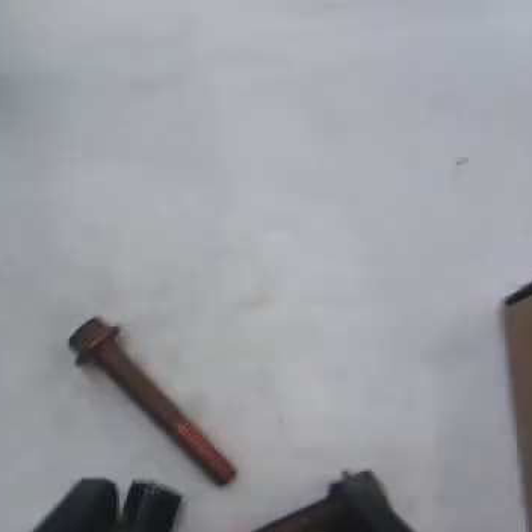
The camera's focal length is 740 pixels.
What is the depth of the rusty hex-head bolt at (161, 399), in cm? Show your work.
True size ~ 6.5 cm
Opposite edges: (79, 329), (220, 450)
Apparent size = sqrt((220 - 79)**2 + (450 - 329)**2) = 186 px
Depth = focal length * true size / apparent size = 740 * 6.5 / 186 = 25.9 cm
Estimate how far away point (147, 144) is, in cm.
28.7
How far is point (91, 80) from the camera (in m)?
0.293
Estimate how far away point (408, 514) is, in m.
0.258
